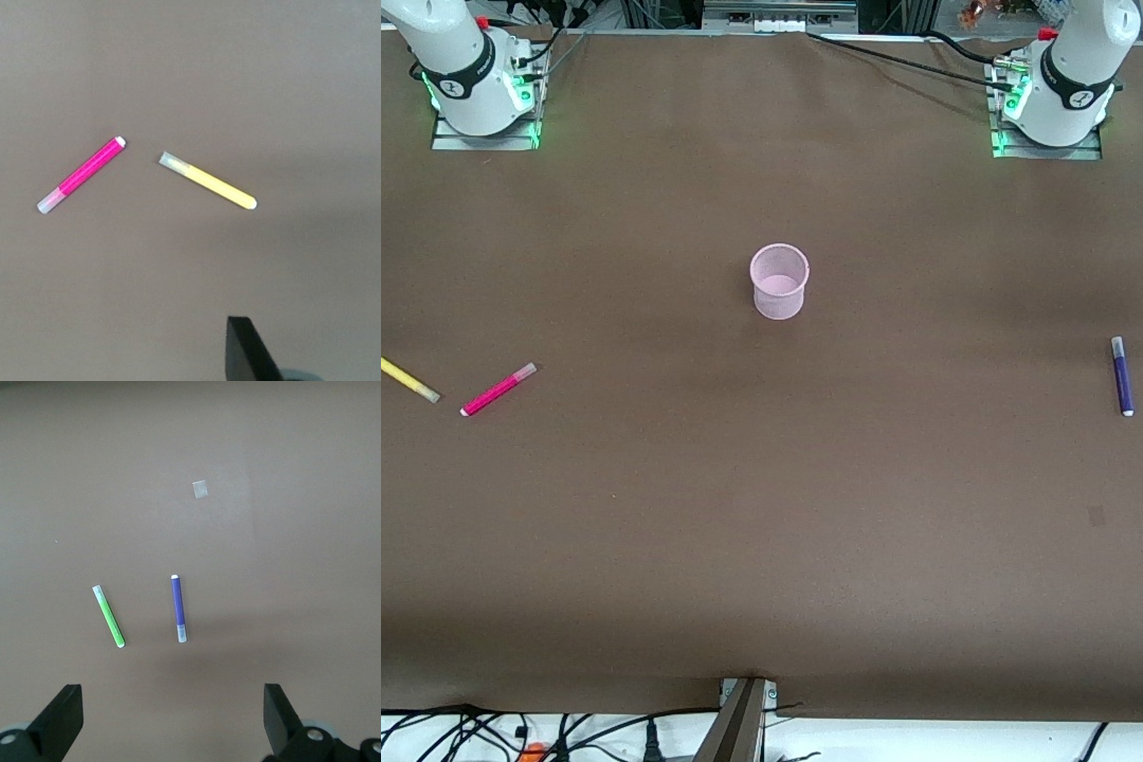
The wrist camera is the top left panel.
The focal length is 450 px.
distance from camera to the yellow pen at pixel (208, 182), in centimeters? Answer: roughly 56.1 centimeters
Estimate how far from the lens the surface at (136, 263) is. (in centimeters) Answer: roughly 58.2 centimeters
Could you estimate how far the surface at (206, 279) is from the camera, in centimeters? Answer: roughly 60.2 centimeters
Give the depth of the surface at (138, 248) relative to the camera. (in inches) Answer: roughly 22.7 inches
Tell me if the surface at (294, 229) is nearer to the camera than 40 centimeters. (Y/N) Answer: N
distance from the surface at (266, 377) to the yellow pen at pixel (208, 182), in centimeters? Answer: roughly 44.4 centimeters
